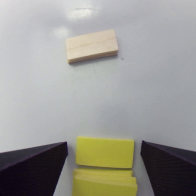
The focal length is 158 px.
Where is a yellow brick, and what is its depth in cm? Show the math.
Pixel: (105, 152)
Endpoints: (75, 151), (133, 154)
Apparent size = sqrt((133 - 75)^2 + (154 - 151)^2) = 58 px
Physical size ≈ 4.4 cm
Distance = focal length * physical size / apparent size = 158 * 4.4 / 58 = 12.0 cm
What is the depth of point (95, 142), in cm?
11.7
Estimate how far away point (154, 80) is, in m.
0.12
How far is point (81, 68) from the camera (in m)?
0.12
